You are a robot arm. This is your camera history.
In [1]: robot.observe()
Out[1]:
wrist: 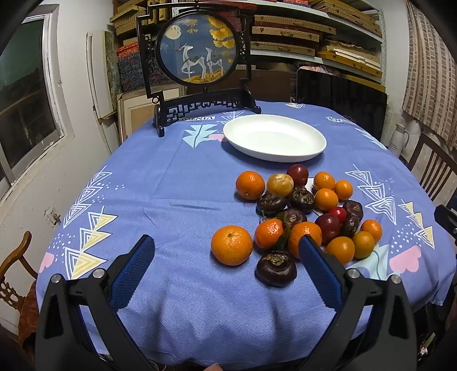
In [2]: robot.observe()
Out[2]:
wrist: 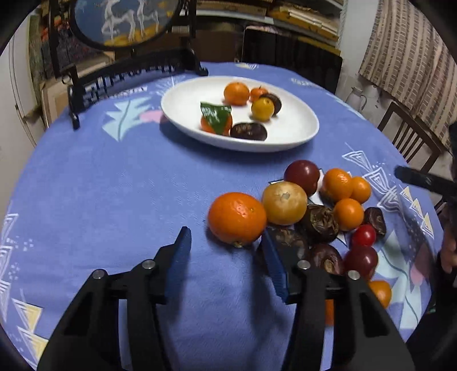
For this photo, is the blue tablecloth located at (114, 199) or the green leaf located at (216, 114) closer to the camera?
the blue tablecloth
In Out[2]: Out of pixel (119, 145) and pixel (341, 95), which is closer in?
pixel (119, 145)
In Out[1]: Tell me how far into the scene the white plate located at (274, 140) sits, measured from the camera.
43 cm
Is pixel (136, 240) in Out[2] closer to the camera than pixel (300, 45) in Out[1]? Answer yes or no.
yes
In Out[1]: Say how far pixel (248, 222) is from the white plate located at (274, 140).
27 cm
